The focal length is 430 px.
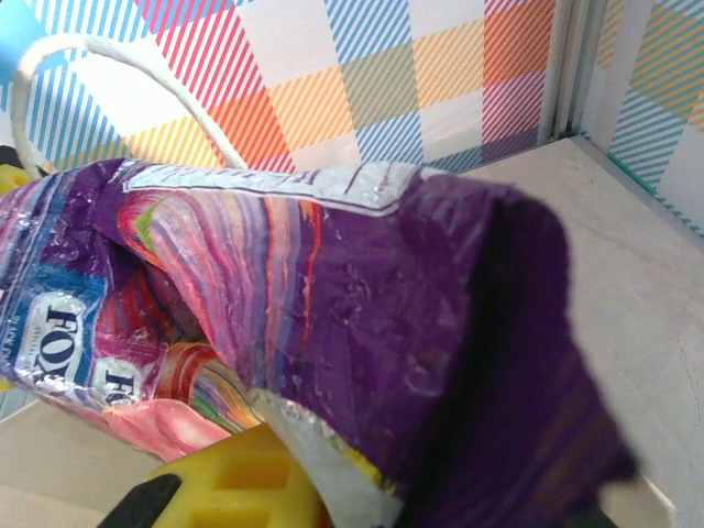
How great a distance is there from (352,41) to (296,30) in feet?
0.21

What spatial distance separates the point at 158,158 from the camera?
0.52 m

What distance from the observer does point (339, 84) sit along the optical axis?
1.659 ft

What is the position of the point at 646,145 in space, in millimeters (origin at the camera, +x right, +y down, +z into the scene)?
(341, -136, 487)

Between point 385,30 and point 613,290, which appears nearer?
point 613,290

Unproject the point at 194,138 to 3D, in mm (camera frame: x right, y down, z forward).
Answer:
(-180, -150, 507)

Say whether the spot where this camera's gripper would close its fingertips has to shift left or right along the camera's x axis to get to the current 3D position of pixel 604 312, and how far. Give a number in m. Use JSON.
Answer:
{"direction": "right", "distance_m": 0.240}

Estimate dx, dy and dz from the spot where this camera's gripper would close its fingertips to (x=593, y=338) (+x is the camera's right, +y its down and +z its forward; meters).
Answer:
(0.222, 0.031, 0.296)

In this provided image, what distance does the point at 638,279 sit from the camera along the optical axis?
41.7 cm

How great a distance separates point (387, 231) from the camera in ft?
0.22

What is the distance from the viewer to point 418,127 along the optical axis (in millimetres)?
575

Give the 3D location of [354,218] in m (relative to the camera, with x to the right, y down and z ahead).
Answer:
(0.001, -0.007, 0.068)

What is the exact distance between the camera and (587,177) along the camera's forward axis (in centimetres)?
51.7

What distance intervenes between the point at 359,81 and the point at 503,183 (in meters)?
0.22

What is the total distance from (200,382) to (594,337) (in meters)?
0.40

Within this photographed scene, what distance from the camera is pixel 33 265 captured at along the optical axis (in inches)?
3.69

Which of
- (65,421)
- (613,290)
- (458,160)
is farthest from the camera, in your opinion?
(458,160)

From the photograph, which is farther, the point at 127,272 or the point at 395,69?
the point at 395,69

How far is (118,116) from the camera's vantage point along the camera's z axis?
467 millimetres

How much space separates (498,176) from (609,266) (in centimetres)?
18.0

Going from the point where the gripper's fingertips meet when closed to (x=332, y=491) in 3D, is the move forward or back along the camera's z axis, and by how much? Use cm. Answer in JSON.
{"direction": "back", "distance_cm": 3.8}

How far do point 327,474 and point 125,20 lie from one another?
1.587 feet

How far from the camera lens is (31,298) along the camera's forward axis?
0.306ft

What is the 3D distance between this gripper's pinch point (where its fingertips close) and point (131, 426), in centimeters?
4.9

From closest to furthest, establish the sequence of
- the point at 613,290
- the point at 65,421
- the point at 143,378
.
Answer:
the point at 143,378, the point at 613,290, the point at 65,421

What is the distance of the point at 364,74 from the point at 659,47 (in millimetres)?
303

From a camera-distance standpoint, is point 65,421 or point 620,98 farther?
point 620,98
